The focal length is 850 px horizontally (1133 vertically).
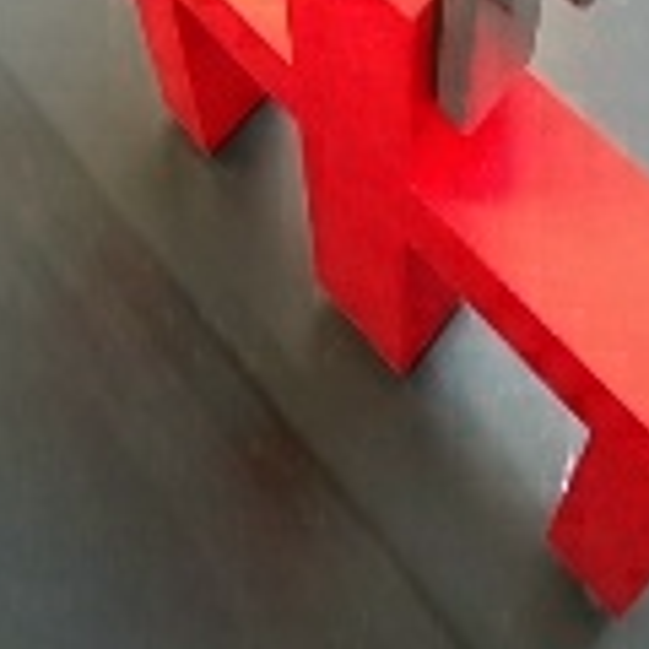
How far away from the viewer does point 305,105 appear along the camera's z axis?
0.170 metres

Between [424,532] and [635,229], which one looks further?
[424,532]

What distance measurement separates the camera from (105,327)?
0.193 metres

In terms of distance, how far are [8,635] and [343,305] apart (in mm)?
106

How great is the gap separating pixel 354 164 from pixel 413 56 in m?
0.038

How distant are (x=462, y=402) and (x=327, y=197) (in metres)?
0.057

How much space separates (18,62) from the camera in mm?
253

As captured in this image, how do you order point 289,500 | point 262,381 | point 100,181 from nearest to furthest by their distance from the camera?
1. point 289,500
2. point 262,381
3. point 100,181

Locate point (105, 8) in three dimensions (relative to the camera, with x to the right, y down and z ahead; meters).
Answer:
(-0.069, -0.074, 0.259)

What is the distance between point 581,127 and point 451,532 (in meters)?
0.084

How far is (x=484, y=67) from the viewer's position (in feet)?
0.436

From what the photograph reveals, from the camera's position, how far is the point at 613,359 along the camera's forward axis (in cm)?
14.2

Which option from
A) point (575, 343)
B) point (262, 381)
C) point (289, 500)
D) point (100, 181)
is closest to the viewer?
point (575, 343)

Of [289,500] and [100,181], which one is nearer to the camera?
[289,500]

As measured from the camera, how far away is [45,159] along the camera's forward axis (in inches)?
8.88

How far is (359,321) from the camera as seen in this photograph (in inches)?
8.57

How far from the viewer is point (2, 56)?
0.833 feet

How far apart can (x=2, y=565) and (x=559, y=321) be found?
9.7 cm

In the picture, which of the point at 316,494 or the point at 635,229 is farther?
the point at 316,494

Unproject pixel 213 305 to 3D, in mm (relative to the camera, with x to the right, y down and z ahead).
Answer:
(-29, -4, 227)

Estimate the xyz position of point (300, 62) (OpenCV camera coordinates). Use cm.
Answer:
(-0.5, -3.8, 16.1)

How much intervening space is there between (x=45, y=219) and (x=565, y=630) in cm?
14.3

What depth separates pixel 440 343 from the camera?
22.1 centimetres
